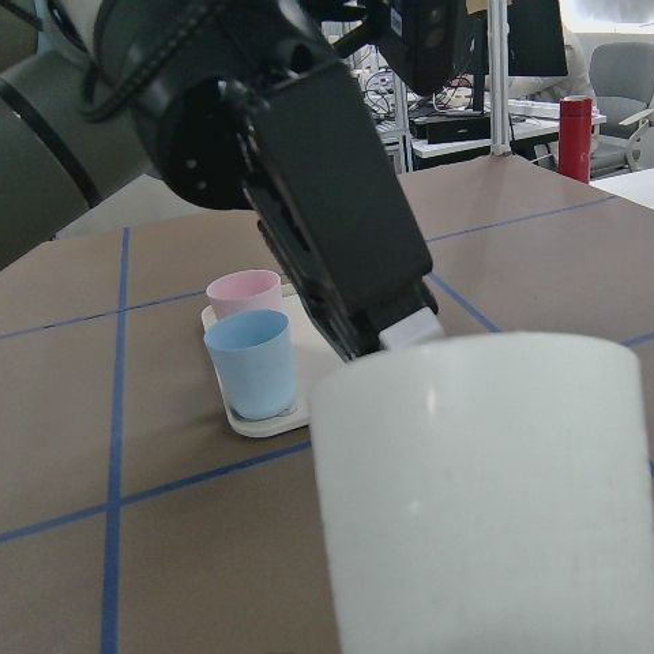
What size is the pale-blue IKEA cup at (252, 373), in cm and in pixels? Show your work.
Physical size ≈ 10.6 cm
Edge pixels: (243, 312), (259, 418)
Size in pixels = √((259 − 243)² + (418 − 312)²) = 107 px
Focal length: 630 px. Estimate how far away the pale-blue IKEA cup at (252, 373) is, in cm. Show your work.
Distance from the camera = focal length × physical size / size in pixels = 630 × 10.6 / 107 = 62.4 cm
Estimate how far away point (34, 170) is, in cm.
30.1
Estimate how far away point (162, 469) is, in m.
0.542
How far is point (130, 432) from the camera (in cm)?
59.6
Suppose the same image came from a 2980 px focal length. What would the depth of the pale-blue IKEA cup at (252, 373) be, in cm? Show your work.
Distance from the camera = focal length × physical size / size in pixels = 2980 × 10.6 / 107 = 295.2 cm
